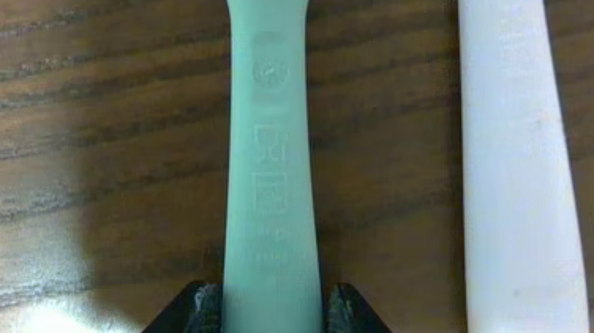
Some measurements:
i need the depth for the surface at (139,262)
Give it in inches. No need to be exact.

4

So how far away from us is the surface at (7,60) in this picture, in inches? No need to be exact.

3

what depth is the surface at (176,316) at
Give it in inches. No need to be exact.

3

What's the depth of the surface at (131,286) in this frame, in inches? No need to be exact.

4

